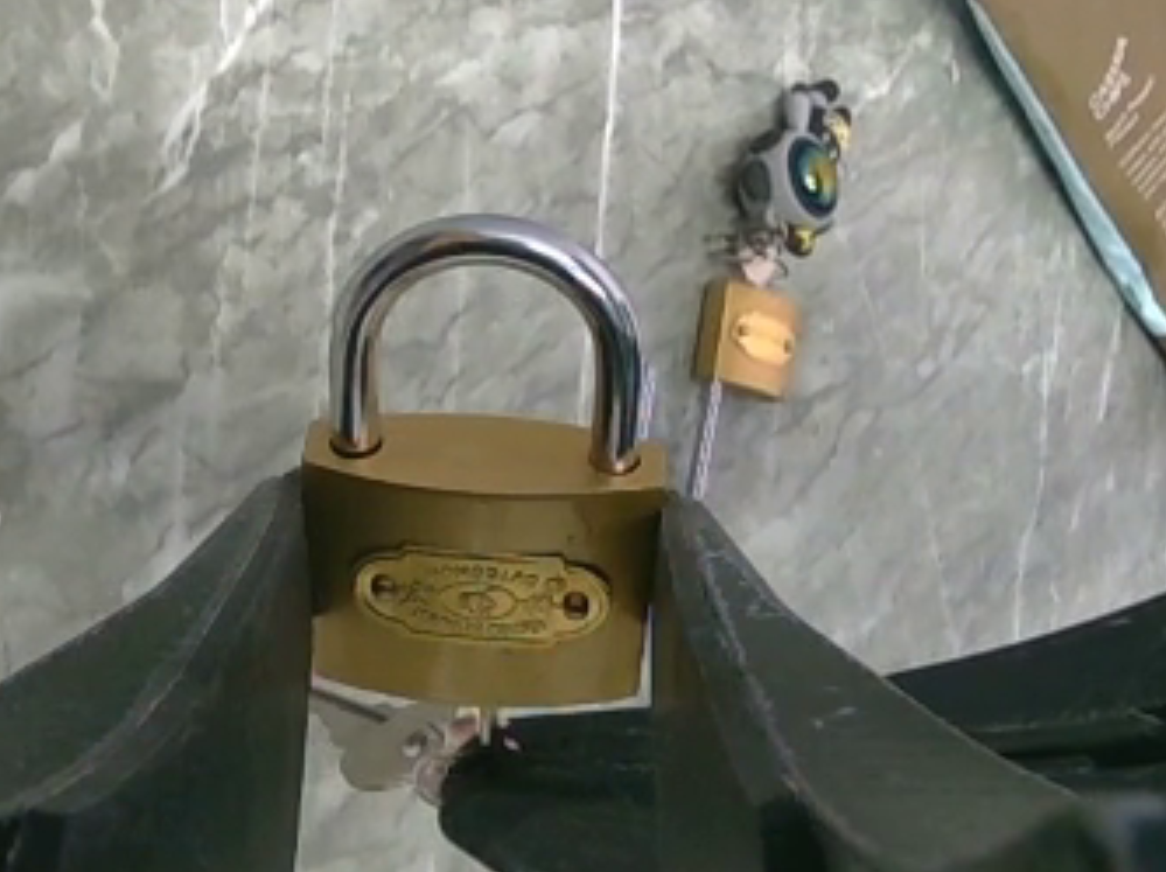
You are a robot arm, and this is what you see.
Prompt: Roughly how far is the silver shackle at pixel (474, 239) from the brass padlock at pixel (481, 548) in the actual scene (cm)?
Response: 3 cm

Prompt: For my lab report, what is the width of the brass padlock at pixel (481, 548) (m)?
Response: 0.04 m

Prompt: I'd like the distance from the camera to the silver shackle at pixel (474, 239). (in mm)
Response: 131 mm

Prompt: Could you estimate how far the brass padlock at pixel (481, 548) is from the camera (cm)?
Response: 14 cm

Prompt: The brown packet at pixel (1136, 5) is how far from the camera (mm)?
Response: 458 mm

